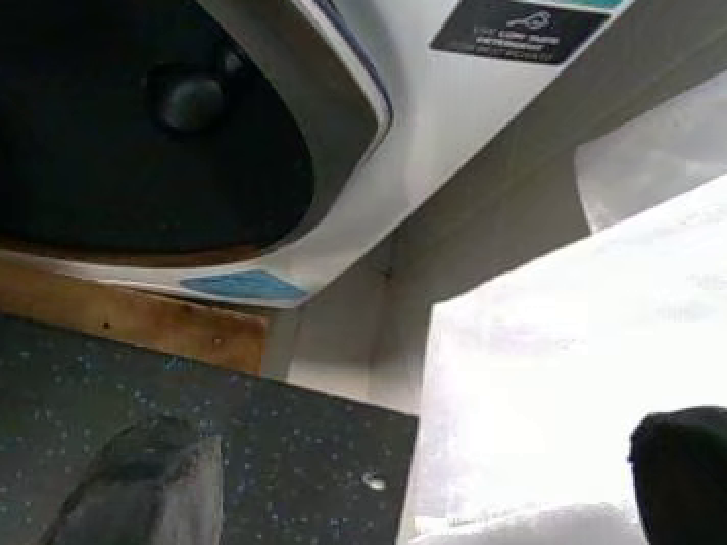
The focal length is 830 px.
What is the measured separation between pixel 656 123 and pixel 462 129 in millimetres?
70

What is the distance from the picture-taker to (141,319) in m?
0.69

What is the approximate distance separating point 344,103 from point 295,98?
0.050 feet

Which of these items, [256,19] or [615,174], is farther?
[615,174]

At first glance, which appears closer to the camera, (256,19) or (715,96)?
(256,19)

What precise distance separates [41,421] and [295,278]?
22.0 centimetres

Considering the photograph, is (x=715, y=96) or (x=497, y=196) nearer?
(x=715, y=96)

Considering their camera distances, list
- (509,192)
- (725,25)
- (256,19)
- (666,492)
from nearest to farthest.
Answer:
(666,492) < (256,19) < (725,25) < (509,192)

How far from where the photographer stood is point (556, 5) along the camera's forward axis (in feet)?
0.83

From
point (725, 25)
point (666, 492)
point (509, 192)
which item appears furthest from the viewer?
point (509, 192)

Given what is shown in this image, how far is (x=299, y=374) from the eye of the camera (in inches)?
30.99

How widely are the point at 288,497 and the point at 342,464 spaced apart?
50 millimetres

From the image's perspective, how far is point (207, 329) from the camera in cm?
70.1

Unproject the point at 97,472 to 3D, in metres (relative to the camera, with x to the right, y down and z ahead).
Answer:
(-0.025, 0.019, 0.075)

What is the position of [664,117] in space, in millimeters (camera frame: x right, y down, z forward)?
(108, -55, 314)

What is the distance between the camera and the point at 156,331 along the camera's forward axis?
687 mm

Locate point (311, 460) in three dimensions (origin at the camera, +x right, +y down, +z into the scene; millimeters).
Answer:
(-42, 149, 646)

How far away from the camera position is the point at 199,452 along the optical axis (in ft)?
0.28

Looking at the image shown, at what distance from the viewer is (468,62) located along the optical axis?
28.1 centimetres

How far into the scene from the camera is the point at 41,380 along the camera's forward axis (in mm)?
606

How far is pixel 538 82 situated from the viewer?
0.30m

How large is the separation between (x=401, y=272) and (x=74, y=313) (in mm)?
303

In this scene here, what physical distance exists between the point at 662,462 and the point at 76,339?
22.91 inches
